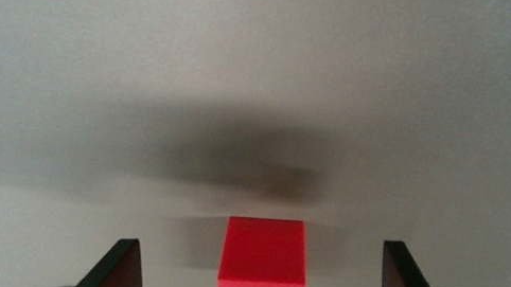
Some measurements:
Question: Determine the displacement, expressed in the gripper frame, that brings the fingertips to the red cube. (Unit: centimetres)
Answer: left by 0.0 centimetres, down by 0.2 centimetres, forward by 0.1 centimetres

